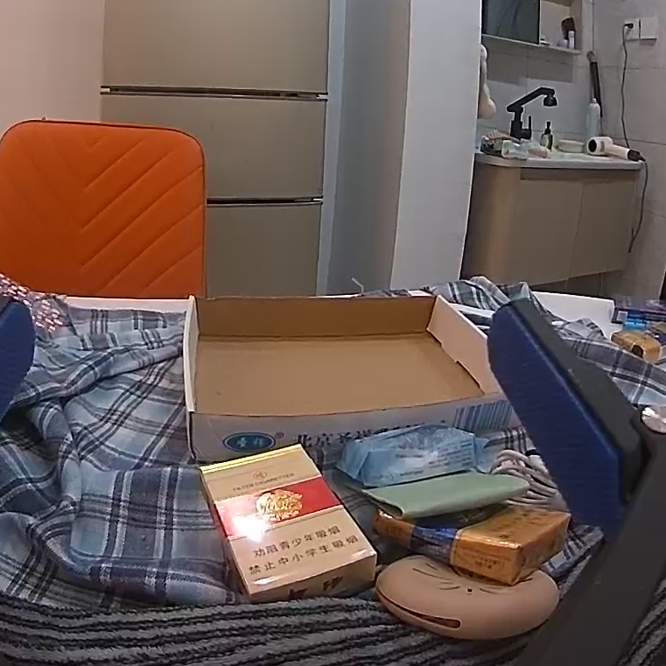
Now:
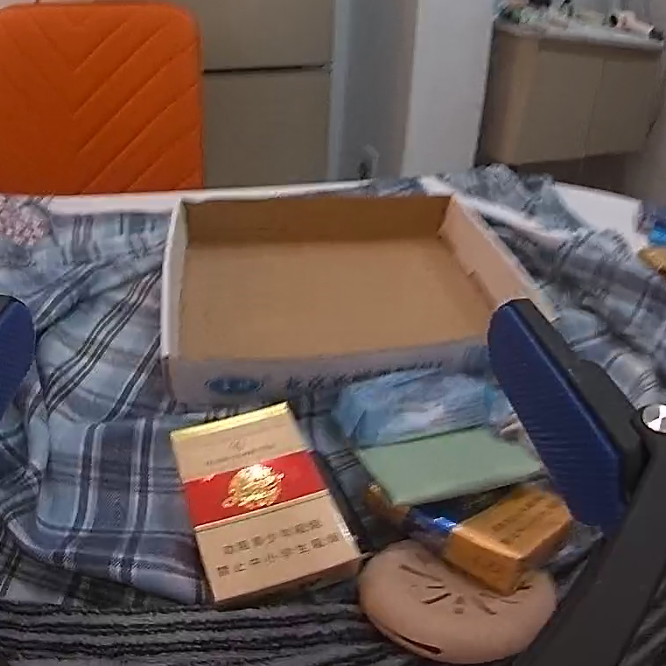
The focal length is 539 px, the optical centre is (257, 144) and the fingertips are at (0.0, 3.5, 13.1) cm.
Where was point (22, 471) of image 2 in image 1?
[55, 505]
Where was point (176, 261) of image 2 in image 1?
[192, 343]
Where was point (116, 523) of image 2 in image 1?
[145, 553]
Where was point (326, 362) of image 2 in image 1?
[333, 420]
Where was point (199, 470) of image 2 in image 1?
[226, 494]
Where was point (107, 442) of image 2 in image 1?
[135, 486]
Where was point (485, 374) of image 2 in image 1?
[473, 433]
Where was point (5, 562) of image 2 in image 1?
[36, 584]
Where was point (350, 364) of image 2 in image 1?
[354, 422]
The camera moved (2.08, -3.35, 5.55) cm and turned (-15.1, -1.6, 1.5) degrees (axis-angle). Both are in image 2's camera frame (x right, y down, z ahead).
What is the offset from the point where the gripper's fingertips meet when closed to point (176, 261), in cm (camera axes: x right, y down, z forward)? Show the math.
Match in image 1: (192, 343)
Lens distortion: too large to triangulate
Depth by eye ≈ 37.0 cm
Right of the camera ≈ -5.7 cm
Down from the camera ≈ 8.2 cm
Offset = (right, down, depth) − fingertips = (-5.7, 8.2, 37.0) − (0.0, 3.5, 13.1) = (-5.7, 4.7, 23.9) cm
Between the fingers? no
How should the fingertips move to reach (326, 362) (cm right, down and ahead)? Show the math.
Match in image 1: (333, 420)
Lens distortion: too large to triangulate
Depth by eye ≈ 27.3 cm
Right of the camera ≈ 3.8 cm
Down from the camera ≈ 11.8 cm
Offset = (right, down, depth) − fingertips = (3.8, 11.8, 27.3) − (0.0, 3.5, 13.1) = (3.8, 8.3, 14.2) cm
Between the fingers? no
